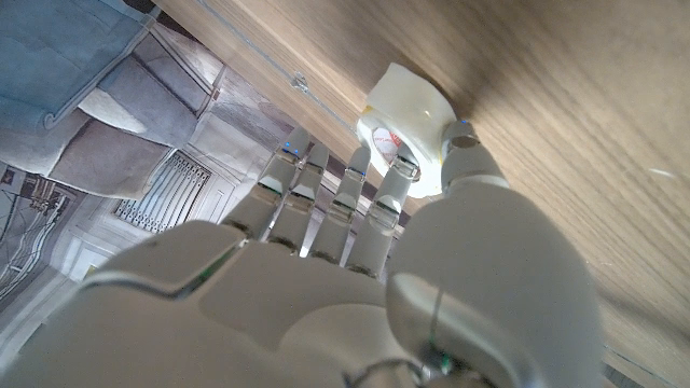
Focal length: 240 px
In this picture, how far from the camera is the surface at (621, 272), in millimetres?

169

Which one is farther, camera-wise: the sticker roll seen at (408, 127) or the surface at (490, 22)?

sticker roll seen at (408, 127)

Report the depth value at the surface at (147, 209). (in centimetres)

53.7

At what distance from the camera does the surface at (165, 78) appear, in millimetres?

508

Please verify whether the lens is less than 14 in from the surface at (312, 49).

yes

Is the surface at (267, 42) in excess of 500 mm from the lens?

no

